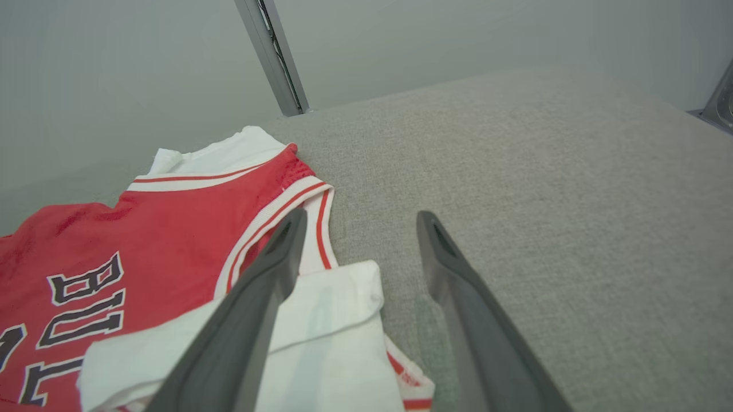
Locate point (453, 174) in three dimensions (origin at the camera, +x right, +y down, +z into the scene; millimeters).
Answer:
(64, -21, 201)

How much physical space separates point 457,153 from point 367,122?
109 millimetres

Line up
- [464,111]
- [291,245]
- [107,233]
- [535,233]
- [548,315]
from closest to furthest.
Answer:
[291,245], [548,315], [535,233], [107,233], [464,111]

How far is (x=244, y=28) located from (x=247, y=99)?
0.454 ft

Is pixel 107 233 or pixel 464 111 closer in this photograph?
pixel 107 233

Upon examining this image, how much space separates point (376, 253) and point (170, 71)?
63.3 cm

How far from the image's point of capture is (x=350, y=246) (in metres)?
0.17

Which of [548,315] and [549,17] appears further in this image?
[549,17]

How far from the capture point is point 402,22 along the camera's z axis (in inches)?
20.63

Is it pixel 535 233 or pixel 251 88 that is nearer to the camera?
pixel 535 233

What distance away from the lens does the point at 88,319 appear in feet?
0.54

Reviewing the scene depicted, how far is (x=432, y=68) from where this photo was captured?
1.909ft

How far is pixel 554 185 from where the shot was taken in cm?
17.9

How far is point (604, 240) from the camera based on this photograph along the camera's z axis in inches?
5.75

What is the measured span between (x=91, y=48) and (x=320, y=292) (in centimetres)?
72.2

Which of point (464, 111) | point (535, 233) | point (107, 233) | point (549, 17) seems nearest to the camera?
point (535, 233)

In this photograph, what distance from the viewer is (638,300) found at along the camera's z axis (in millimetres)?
122

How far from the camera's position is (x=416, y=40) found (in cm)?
54.5

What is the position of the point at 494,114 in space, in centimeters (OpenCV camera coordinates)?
(11.8, -8.0, 25.4)

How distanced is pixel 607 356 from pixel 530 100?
23.0 cm

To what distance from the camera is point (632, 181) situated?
0.564ft

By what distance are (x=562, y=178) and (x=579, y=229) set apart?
0.04 meters

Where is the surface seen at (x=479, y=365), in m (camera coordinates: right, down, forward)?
(0.025, 0.036, 0.061)
